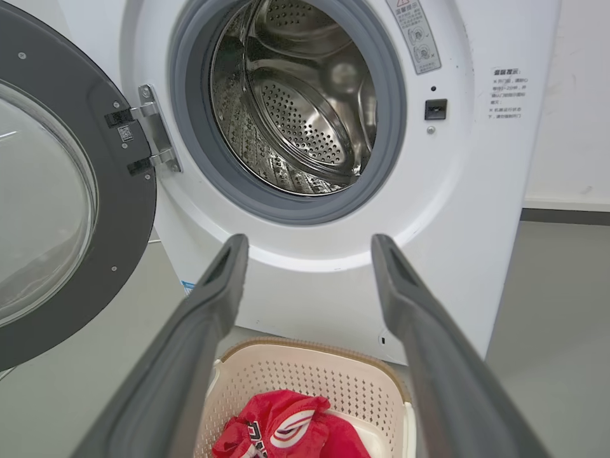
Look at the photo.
the spot at pixel 312,50 z-depth: 709 millimetres
the spot at pixel 87,73 observed depth: 407 millimetres
the door located at 122,191 range from camera: 476 millimetres
